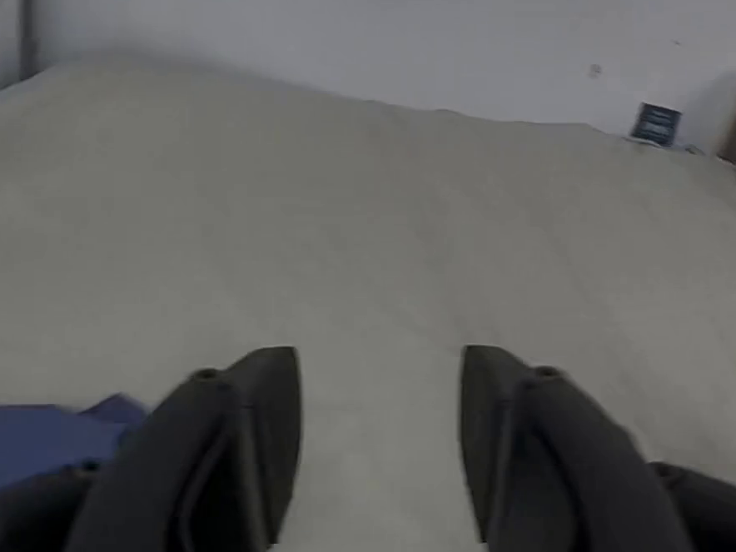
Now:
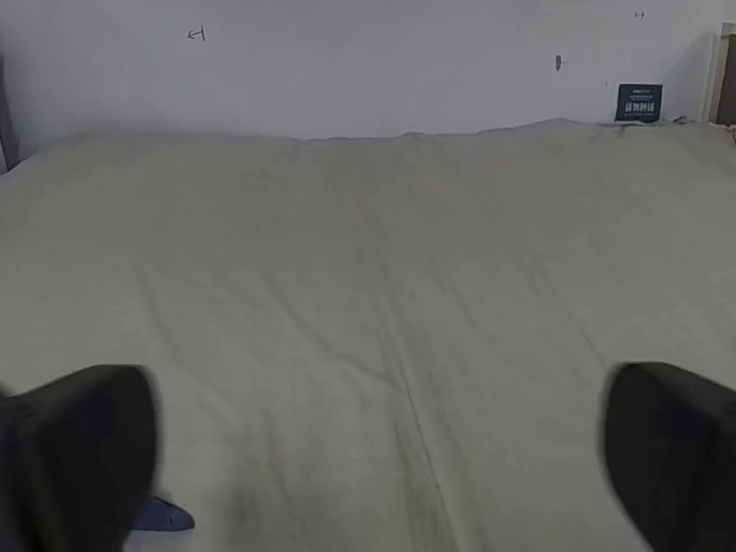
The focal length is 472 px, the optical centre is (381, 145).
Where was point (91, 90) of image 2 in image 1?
[126, 7]
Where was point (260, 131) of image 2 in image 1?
[296, 79]
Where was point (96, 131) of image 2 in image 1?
[125, 51]
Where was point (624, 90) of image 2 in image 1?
[645, 109]
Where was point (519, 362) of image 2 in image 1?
[570, 351]
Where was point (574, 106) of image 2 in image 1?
[598, 114]
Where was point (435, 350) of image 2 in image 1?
[500, 330]
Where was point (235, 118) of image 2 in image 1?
[273, 62]
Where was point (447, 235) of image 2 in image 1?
[496, 220]
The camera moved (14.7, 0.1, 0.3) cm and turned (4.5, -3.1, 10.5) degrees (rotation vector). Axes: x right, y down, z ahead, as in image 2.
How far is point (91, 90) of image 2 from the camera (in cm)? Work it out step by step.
In image 1: (126, 7)
Lens distortion: too large to triangulate
Depth by eye ≈ 114.9 cm
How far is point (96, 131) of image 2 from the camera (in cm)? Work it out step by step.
In image 1: (125, 51)
Lens distortion: too large to triangulate
Depth by eye ≈ 114.7 cm
